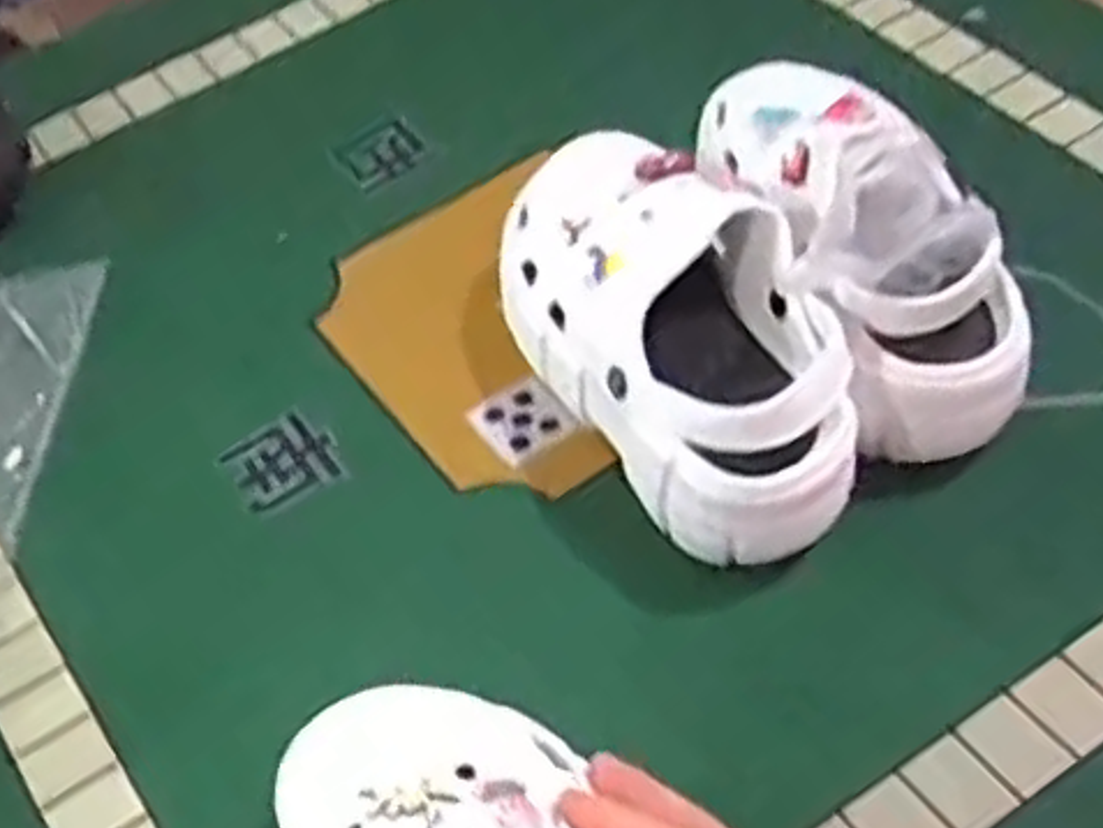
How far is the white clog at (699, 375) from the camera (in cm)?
63.5
